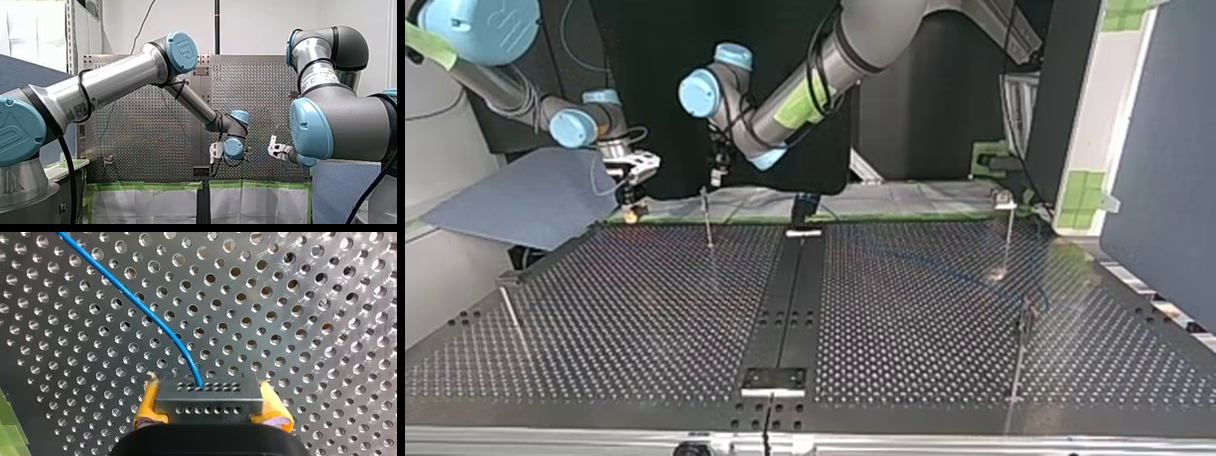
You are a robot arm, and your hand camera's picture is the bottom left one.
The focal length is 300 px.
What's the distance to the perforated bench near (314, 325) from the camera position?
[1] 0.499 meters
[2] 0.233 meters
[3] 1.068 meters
2
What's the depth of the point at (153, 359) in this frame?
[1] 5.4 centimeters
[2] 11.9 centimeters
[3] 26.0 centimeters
3
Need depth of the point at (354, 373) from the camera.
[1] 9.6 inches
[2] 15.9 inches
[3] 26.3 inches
1
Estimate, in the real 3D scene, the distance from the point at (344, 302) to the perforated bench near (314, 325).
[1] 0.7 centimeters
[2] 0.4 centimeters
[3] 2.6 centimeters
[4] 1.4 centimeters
3
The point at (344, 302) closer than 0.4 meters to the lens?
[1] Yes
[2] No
1
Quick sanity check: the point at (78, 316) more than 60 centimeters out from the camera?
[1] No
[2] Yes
1
